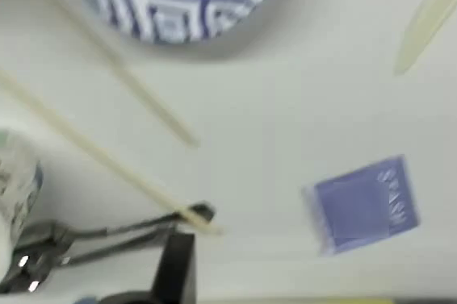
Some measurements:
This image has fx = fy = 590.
### Does the purple tea packet measure wider than 3 cm?
A. Yes B. No
A

### To be horizontally centred in the wrist-camera photo, does the purple tea packet need to move right or left?
A. right B. left
B

